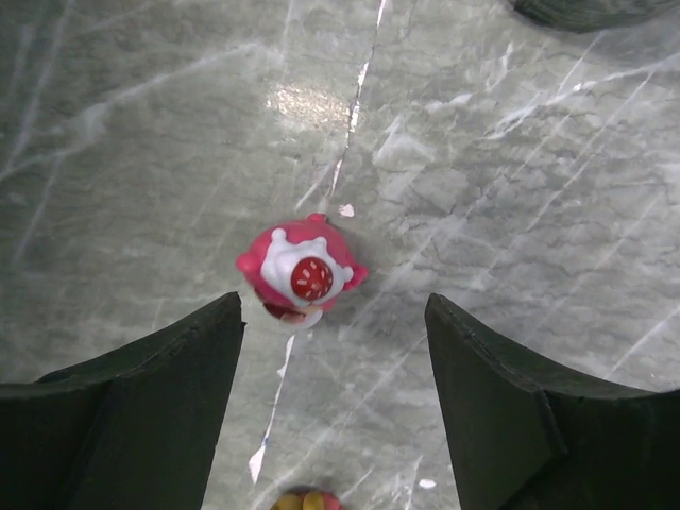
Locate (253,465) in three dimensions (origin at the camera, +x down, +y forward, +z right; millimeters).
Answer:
(112, 217, -49)

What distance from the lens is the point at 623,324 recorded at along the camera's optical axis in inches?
7.23

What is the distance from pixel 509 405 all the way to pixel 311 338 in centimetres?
13.5

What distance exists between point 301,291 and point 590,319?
136mm

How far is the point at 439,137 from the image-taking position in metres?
0.17

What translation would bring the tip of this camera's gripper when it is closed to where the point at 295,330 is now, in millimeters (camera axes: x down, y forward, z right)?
(19, 50, -19)

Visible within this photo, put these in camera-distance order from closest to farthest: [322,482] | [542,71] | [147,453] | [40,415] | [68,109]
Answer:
[40,415] → [147,453] → [542,71] → [68,109] → [322,482]

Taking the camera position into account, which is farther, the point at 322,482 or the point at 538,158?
the point at 322,482

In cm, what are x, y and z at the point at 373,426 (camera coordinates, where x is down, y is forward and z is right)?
(8.6, 20.6, 1.3)

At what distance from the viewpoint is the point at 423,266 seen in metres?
0.19

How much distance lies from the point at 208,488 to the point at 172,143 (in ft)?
0.59

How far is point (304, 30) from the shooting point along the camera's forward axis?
0.17 meters

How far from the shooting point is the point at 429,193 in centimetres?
18.0

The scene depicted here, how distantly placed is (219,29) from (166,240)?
9.6cm

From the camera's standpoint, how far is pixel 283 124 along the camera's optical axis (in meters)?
0.18

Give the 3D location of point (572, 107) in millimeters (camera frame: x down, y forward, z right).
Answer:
(-59, 167, 91)

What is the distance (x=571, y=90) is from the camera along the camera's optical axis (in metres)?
0.17

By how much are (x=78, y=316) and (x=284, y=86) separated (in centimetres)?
15.3

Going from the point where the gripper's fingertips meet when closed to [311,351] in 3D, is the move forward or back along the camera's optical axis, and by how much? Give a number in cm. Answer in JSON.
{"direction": "forward", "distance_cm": 5.1}

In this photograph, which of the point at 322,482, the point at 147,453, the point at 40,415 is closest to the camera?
the point at 40,415

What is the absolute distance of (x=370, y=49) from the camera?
17.0 centimetres

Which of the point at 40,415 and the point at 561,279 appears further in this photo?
the point at 561,279

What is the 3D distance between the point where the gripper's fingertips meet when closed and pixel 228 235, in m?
0.07

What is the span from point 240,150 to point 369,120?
0.189 feet

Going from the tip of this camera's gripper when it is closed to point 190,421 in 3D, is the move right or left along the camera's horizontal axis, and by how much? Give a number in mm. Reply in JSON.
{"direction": "left", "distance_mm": 33}

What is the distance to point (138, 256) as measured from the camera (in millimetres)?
198
